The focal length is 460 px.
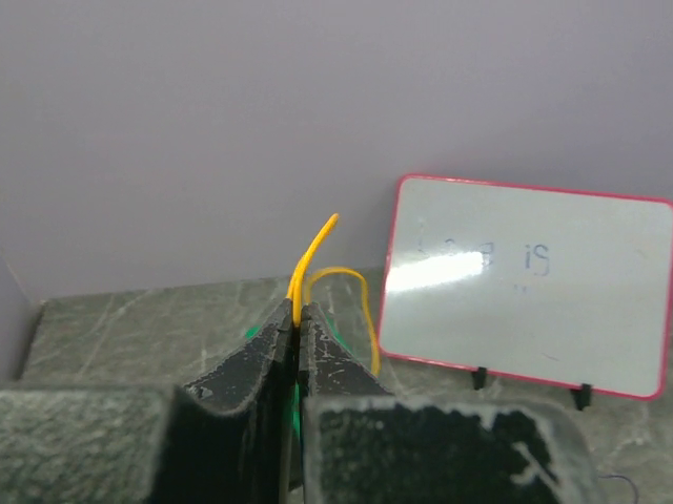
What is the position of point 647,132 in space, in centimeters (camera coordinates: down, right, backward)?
(-19.9, 51.8, -77.0)

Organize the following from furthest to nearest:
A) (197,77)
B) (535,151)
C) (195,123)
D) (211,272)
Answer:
(211,272) > (535,151) > (195,123) > (197,77)

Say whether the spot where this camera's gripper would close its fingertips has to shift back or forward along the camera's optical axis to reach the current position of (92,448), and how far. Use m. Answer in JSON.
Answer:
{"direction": "back", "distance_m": 0.118}

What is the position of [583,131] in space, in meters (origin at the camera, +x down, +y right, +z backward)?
(-0.196, 0.400, -0.749)

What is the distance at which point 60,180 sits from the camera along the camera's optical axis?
2.128 ft

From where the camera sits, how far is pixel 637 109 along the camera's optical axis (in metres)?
0.73

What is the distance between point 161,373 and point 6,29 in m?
0.50

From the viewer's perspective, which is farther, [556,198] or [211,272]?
[211,272]

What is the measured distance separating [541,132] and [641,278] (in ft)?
0.88

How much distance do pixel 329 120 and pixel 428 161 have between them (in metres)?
0.18

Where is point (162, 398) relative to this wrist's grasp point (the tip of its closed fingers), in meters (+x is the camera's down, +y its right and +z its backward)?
(-0.007, -0.001, 0.116)

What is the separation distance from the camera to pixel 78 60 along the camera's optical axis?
1.777 feet

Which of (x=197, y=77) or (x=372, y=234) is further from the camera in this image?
(x=372, y=234)

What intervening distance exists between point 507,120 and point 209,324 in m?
0.59

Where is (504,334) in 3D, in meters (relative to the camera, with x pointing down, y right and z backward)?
(0.127, 0.258, -0.708)

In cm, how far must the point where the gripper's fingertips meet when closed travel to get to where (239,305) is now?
67.9

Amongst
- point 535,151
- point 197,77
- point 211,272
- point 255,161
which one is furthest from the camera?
point 211,272

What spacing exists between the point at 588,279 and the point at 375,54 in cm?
45.9

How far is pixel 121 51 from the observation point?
21.47 inches

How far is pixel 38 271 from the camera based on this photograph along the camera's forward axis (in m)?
0.76

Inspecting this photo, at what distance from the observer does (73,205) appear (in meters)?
0.68

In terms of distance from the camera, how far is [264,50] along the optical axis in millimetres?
577

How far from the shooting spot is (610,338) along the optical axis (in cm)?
68.5

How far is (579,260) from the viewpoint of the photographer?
2.305 feet

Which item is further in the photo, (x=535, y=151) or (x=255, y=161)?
(x=535, y=151)

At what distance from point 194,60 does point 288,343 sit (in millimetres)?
559

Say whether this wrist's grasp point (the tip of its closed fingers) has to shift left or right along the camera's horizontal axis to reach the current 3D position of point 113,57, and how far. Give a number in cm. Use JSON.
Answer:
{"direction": "left", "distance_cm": 26.4}
